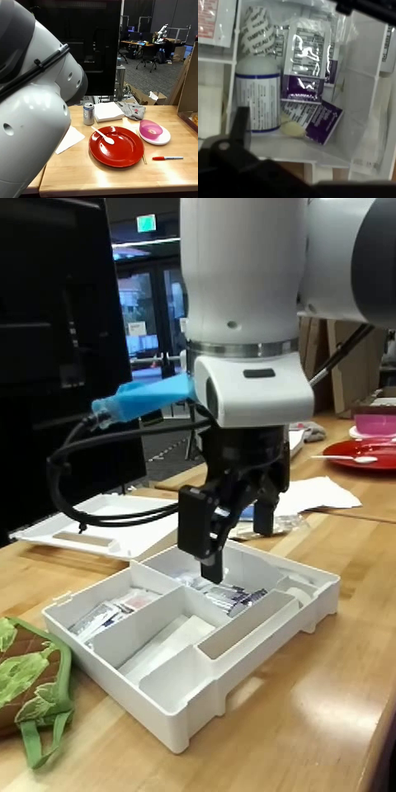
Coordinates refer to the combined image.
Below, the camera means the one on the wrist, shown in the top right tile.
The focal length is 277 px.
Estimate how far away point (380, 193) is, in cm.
9.0
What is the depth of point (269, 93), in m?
0.202
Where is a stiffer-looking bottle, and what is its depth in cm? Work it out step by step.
Pixel: (257, 102)
Edge pixels: (257, 133), (258, 6)
Size in the image = sqrt((258 - 257)**2 + (133 - 6)**2) = 127 px
True size ~ 9.3 cm
Distance = focal length * true size / size in the image = 277 * 9.3 / 127 = 20.3 cm
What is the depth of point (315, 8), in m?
0.214
